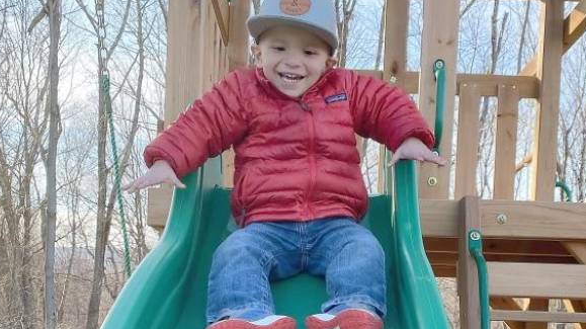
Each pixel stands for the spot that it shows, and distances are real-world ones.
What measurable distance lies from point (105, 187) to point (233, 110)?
11.9m

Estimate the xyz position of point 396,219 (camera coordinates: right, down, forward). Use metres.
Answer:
(0.34, 0.18, 2.38)

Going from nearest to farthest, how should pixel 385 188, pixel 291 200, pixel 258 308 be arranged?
pixel 258 308
pixel 291 200
pixel 385 188

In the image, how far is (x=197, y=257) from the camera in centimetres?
241

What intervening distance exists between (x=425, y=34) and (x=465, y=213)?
2.25 feet

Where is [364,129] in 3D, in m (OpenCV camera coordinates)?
(0.25, -0.12, 2.53)

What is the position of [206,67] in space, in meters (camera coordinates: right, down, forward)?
(-0.35, -0.40, 3.04)

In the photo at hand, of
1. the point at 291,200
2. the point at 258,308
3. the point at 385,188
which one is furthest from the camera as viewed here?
the point at 385,188

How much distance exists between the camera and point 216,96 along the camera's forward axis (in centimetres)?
248

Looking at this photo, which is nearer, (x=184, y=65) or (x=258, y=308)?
(x=258, y=308)

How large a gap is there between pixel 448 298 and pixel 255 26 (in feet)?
47.8

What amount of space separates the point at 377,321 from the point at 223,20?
8.44 feet

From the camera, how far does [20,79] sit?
1354 cm

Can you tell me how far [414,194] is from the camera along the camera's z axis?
2362mm

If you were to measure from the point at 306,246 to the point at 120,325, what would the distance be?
0.69m

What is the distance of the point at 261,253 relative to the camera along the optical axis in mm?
2189

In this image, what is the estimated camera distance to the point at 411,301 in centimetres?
204

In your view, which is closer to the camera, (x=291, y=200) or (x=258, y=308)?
(x=258, y=308)

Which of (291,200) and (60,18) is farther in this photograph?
(60,18)

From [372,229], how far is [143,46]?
477 inches

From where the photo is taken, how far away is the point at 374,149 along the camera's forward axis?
1263 cm

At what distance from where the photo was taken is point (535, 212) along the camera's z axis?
9.01 feet

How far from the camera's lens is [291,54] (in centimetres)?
244
